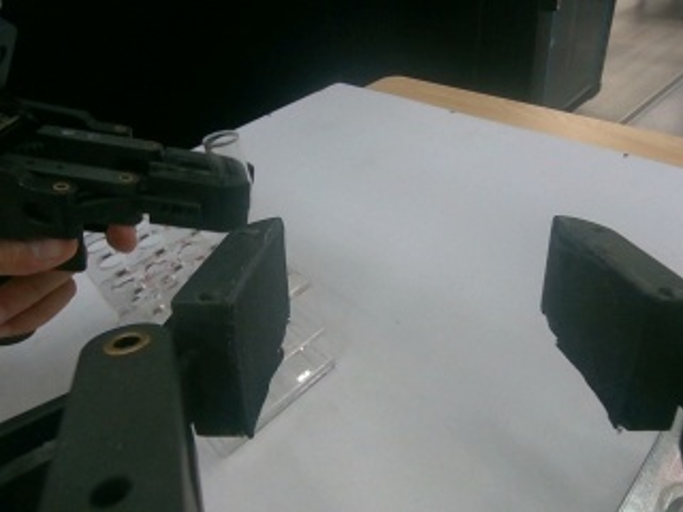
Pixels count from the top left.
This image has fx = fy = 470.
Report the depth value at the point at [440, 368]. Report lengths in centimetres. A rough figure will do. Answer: 27 cm.
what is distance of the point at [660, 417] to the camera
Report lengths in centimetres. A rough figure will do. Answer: 7 cm.
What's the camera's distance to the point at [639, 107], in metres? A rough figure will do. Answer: 1.94 m.
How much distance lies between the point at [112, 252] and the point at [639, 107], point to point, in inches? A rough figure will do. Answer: 90 in.
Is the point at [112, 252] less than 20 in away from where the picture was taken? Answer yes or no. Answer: Yes.
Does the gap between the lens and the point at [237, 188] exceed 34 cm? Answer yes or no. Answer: No.
